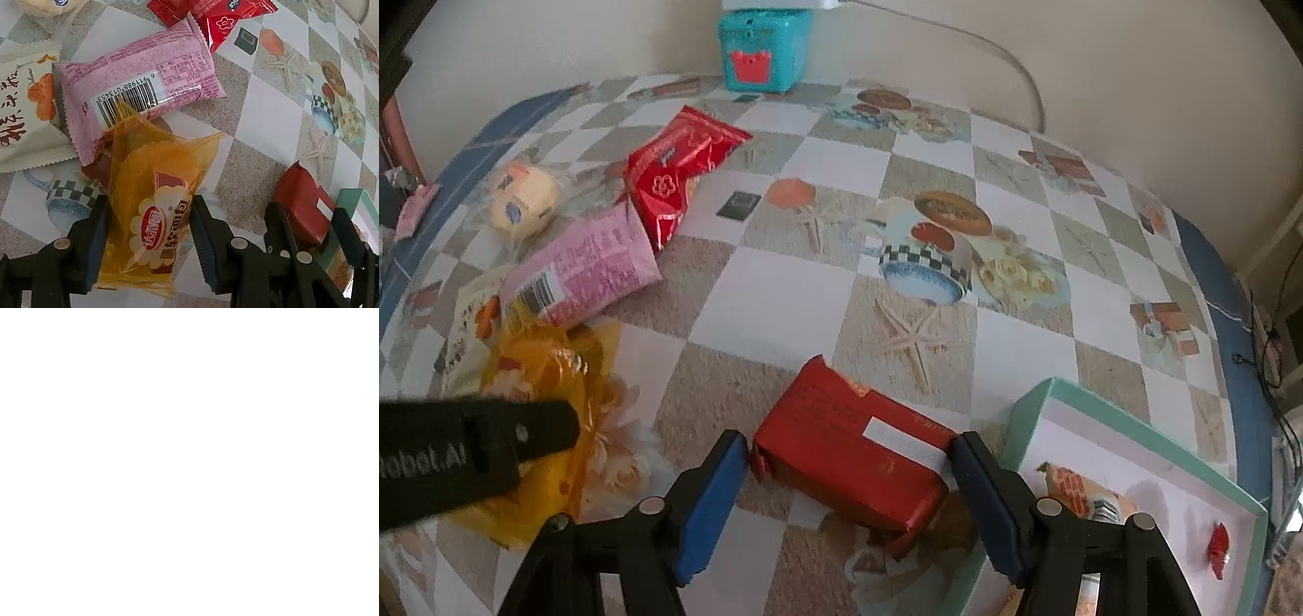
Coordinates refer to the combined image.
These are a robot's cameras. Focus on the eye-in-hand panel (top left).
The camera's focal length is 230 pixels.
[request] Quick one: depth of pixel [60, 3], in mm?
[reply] Somewhere near 106 millimetres.
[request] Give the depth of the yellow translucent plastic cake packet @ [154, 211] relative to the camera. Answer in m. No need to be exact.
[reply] Looks like 0.10 metres.
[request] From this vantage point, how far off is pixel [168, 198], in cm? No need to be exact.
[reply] Around 10 centimetres.
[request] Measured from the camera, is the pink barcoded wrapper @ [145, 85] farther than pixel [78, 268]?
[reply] yes
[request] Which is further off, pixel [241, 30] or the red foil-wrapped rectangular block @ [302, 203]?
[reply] The farther one is pixel [241, 30].
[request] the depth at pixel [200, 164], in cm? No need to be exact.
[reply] The camera is 12 centimetres from pixel [200, 164].
